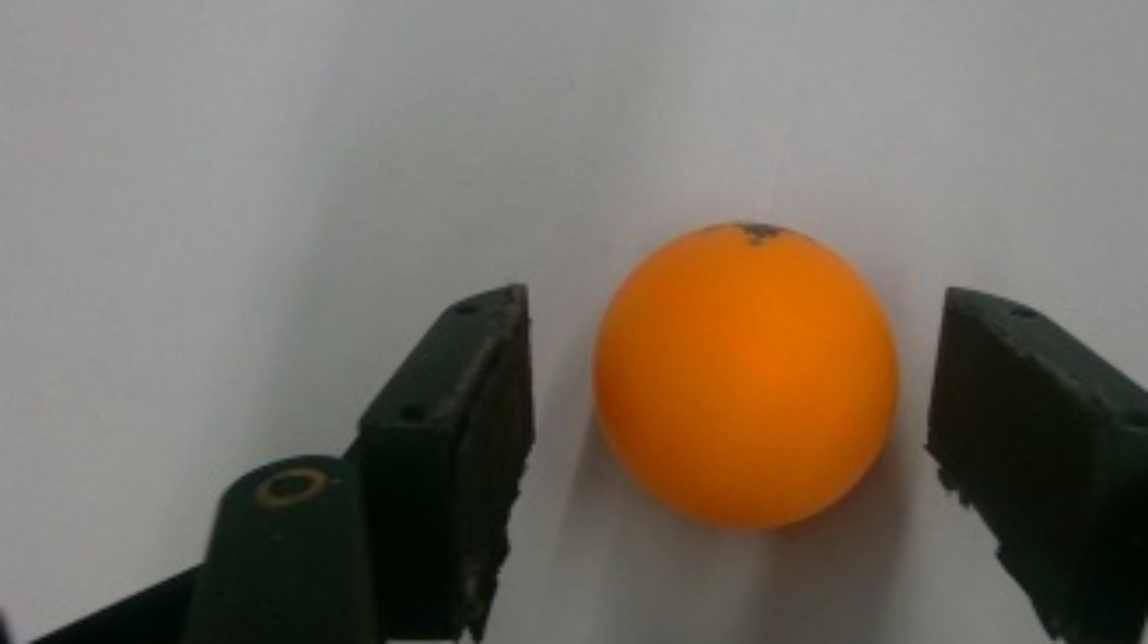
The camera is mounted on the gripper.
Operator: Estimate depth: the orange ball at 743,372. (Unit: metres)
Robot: The camera is separated from the orange ball at 743,372 by 0.091 meters.
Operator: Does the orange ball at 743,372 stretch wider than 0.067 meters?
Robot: no
